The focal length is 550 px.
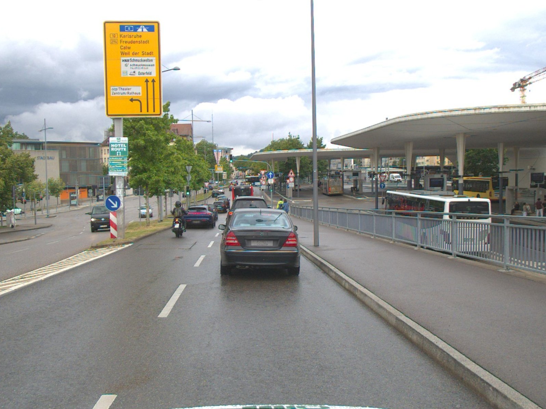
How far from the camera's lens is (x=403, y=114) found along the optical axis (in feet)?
116

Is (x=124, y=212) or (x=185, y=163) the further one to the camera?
(x=185, y=163)

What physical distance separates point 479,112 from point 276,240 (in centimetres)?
2368

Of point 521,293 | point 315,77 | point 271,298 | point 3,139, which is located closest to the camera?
point 521,293

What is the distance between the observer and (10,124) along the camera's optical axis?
58.0 metres

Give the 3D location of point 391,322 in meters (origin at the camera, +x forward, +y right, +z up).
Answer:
(7.14, 1.52, -1.45)

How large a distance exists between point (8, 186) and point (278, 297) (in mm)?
49148

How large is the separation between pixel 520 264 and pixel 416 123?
26.2 meters

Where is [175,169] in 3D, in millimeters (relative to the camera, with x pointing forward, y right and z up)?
(50419, -8968, 3021)

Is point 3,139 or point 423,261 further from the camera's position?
point 3,139

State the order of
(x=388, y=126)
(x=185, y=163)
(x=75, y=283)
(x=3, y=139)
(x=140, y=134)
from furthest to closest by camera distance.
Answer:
(x=3, y=139)
(x=185, y=163)
(x=388, y=126)
(x=140, y=134)
(x=75, y=283)

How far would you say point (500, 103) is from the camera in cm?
3063

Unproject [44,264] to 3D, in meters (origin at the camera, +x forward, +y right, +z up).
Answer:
(15.06, -6.31, -1.58)

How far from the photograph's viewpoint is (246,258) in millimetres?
10723

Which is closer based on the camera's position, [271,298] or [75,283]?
[271,298]

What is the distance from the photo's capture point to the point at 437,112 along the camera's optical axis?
1274 inches

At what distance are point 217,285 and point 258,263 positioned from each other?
975 millimetres

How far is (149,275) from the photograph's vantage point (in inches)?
462

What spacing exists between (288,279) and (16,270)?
7.23 meters

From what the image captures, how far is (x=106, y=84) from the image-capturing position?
2215 cm

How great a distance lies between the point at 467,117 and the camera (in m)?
31.8

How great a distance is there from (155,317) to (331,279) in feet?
15.7

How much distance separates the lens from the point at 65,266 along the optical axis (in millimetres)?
13281
